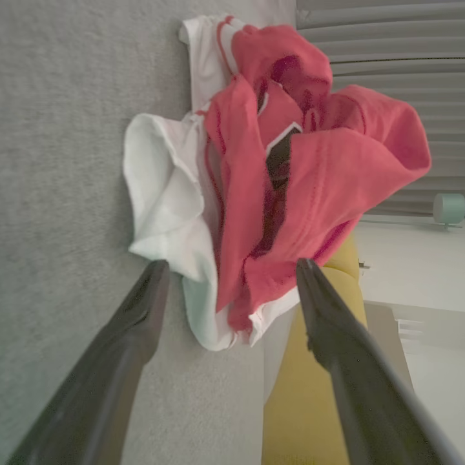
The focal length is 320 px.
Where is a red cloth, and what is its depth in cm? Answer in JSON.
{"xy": [358, 157], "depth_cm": 14.3}
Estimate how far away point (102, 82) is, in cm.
12.6
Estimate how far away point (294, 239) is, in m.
0.149
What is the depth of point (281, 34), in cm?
15.7
